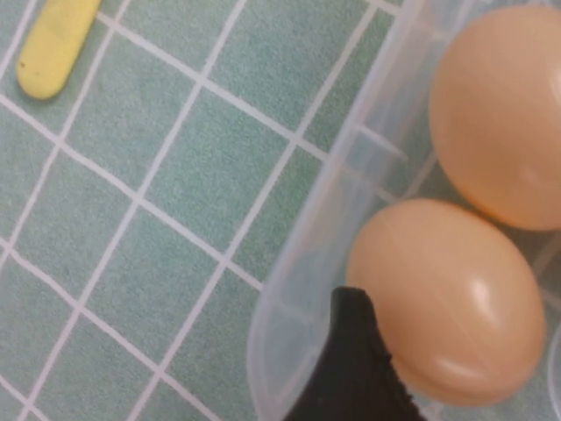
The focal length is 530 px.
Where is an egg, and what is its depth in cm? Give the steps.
Location: (450, 287)
Opposite edges: (398, 203), (506, 396)
Size in pixels = sqrt((506 - 398)^2 + (396 - 203)^2) = 221 px
Physical size ≈ 4.8 cm
Distance from the camera = focal length * physical size / size in pixels = 530 * 4.8 / 221 = 11.5 cm
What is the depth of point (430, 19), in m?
0.151
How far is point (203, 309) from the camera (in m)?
0.177
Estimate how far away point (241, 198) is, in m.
0.172
